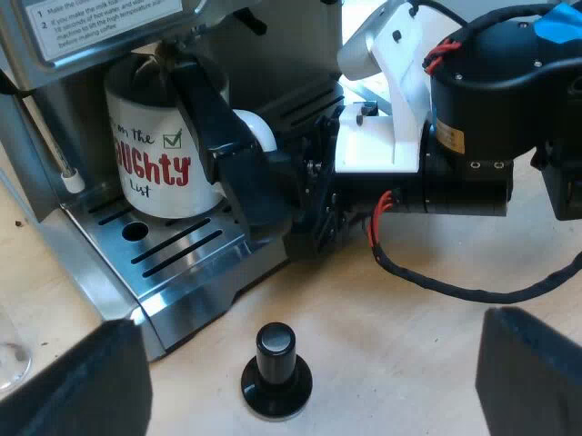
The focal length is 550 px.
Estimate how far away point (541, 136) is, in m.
0.30
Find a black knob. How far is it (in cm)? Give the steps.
Location: (275, 381)
Opposite edges: (250, 361), (312, 384)
Size in pixels = √((312 − 250)² + (384 − 361)²) = 66 px
Real size ≈ 4.7 cm
Depth = focal length × real size ÷ size in pixels = 550 × 4.7 ÷ 66 = 39.2 cm
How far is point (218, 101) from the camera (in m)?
0.28
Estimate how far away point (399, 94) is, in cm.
30.8
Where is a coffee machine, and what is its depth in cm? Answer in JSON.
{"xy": [173, 281], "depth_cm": 37.9}
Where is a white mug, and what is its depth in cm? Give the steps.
Location: (165, 183)
Opposite edges: (108, 74), (186, 216)
Size in pixels = √((186 − 108)² + (216 − 74)²) = 162 px
Real size ≈ 10.6 cm
Depth = focal length × real size ÷ size in pixels = 550 × 10.6 ÷ 162 = 36.0 cm
